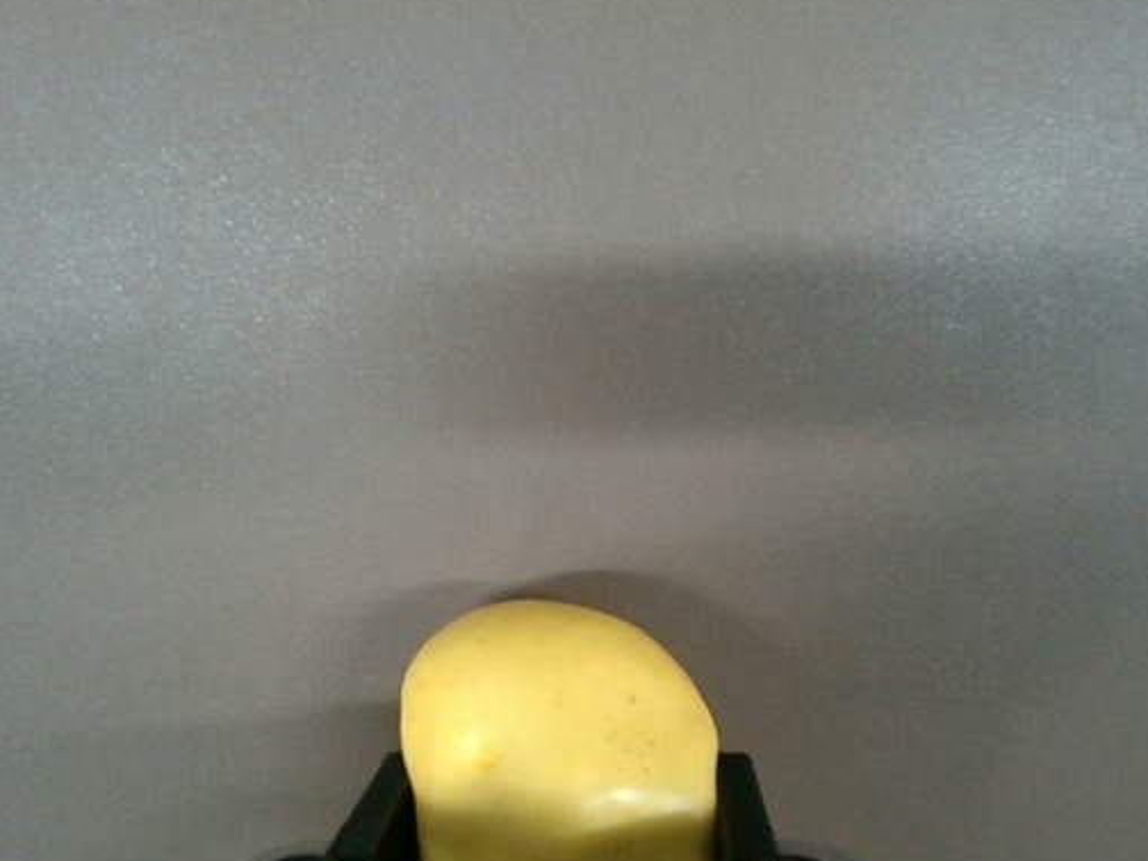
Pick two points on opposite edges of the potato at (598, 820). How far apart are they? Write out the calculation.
Real span: about 4.6 cm
Endpoints: (417, 820), (716, 820)
Span in the image = 716 - 417 = 299 px
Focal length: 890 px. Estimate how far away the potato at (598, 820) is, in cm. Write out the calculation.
Depth = focal length * real span / span in the image = 890 * 4.6 / 299 = 13.7 cm
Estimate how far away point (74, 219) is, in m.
0.144
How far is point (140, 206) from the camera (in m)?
0.144
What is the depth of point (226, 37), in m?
0.139
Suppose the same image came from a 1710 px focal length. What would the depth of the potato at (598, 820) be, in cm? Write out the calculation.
Depth = focal length * real span / span in the image = 1710 * 4.6 / 299 = 26.3 cm
